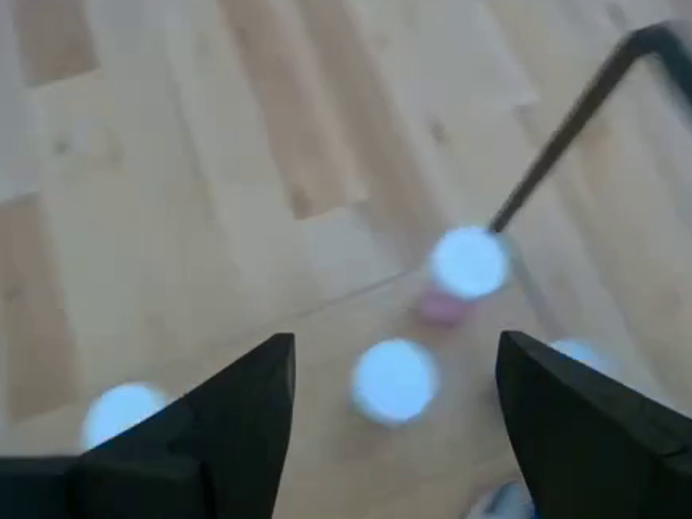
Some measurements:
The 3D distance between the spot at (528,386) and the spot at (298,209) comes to 23 cm.
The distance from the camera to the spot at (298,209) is 31 cm.
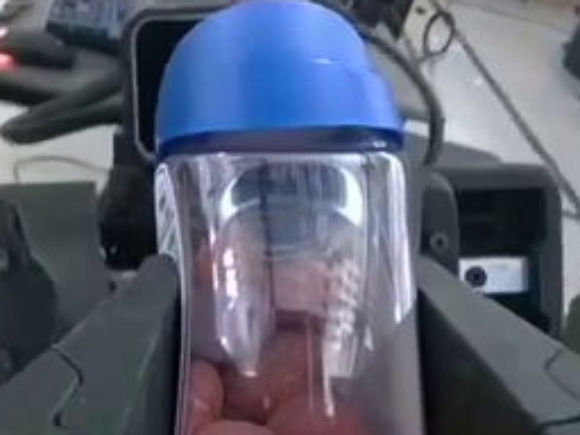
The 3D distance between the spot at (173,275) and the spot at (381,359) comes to 3 cm.
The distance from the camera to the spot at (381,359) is 9 cm.
